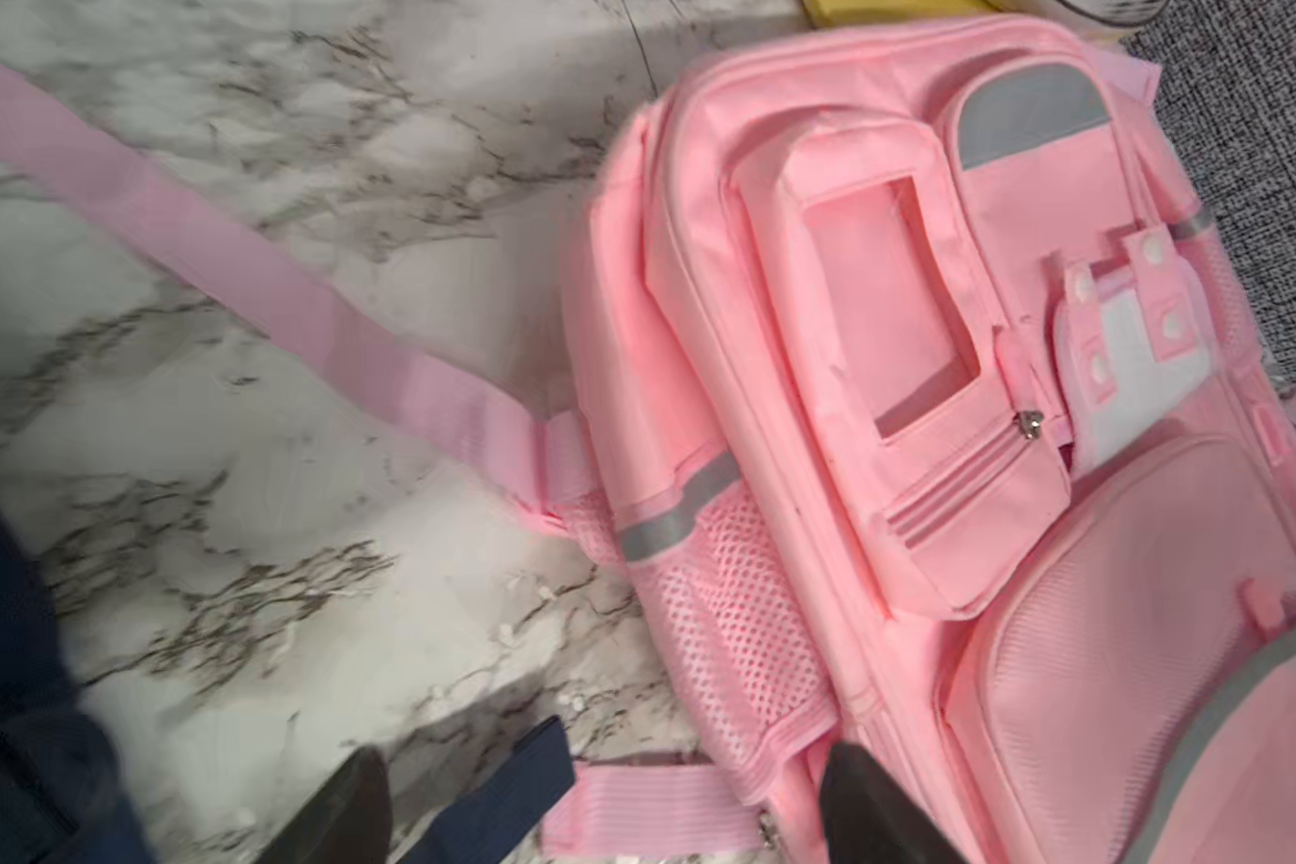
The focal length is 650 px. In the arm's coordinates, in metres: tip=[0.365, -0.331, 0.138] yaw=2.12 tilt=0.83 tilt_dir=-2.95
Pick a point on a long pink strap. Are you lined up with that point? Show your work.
Long pink strap: pixel (153, 221)
Spot straight below the gripper: (451, 684)
Error right in the image ~ -0.100 m
Error up in the image ~ 0.127 m
Image right, in the arm's axes = (cos(yaw), sin(yaw)) = (cos(2.12), sin(2.12)) = (-0.522, 0.853)
Image up, in the arm's axes = (-sin(yaw), cos(yaw)) = (-0.853, -0.522)
Move = error right * image right + error up * image up = -0.100 * (-0.522, 0.853) + 0.127 * (-0.853, -0.522) = (-0.056, -0.152) m
Goal = tip + move = (0.365, -0.331) + (-0.056, -0.152) = (0.309, -0.483) m
Distance to move = sqrt((-0.056)**2 + (-0.152)**2) = 0.162 m
Lined up (within 0.02 m)? 0.162 >= 0.02, so no
